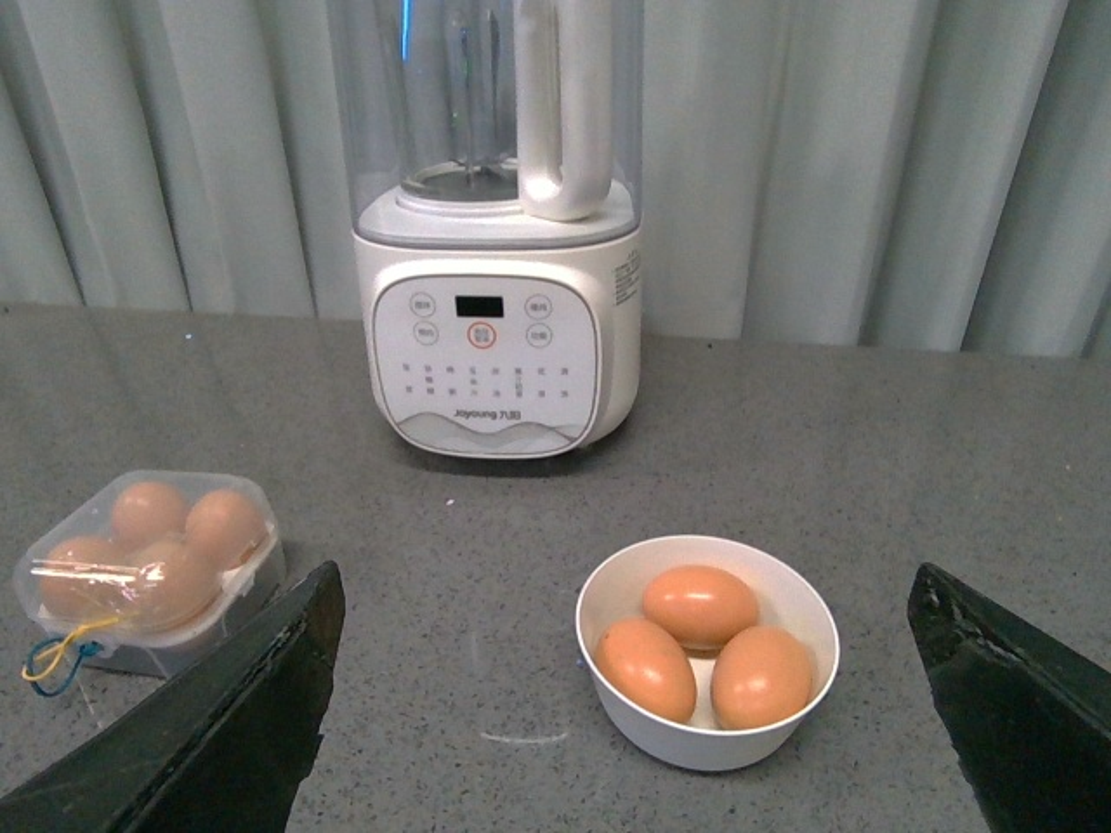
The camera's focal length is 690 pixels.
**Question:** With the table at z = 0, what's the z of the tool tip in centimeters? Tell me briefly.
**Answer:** The drop is 21.6 cm.

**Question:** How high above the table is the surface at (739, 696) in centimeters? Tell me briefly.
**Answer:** Its height is 3.4 cm.

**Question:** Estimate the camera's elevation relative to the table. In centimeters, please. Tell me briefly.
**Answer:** It's 28.6 cm up.

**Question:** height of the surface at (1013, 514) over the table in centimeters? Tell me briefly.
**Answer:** Its height is 0.0 cm.

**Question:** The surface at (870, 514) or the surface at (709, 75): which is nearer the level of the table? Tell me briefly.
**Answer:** It's the surface at (870, 514).

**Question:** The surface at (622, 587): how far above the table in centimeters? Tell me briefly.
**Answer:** Its height is 3.5 cm.

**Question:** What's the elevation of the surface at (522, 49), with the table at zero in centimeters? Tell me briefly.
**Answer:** It's 27.4 cm up.

